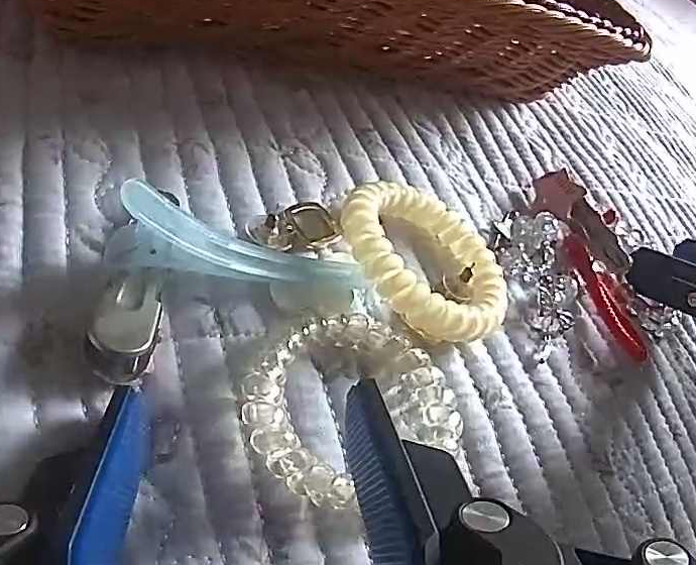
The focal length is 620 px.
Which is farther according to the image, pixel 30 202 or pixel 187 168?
pixel 187 168

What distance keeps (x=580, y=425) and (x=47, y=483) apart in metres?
0.144

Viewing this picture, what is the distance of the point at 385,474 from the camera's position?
0.092 meters

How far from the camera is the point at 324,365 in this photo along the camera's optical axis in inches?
5.79

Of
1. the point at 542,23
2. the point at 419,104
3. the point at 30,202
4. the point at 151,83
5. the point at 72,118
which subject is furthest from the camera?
the point at 419,104

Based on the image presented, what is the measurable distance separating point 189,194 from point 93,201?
2.7cm

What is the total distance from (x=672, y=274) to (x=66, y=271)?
0.203 m

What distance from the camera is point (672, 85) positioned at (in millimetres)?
478

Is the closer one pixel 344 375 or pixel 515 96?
pixel 344 375

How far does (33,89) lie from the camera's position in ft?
0.533

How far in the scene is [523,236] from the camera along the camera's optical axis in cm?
21.5

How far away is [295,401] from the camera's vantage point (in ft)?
0.455

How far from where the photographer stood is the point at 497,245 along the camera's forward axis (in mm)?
207

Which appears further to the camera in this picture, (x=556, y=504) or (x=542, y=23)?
(x=542, y=23)

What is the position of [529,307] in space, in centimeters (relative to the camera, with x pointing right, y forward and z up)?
(5.9, 19.5, -0.8)

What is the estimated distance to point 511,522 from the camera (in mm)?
80

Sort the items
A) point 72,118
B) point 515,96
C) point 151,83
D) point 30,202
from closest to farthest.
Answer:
1. point 30,202
2. point 72,118
3. point 151,83
4. point 515,96

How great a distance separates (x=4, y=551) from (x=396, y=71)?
8.81 inches

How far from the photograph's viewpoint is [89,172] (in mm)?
152

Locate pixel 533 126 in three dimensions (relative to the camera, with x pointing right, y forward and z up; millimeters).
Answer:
(90, 281, 72)

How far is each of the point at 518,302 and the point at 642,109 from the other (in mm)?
266

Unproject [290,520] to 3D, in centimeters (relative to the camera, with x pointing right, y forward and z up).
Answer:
(-1.1, 12.2, -4.9)

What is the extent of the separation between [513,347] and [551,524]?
55 millimetres
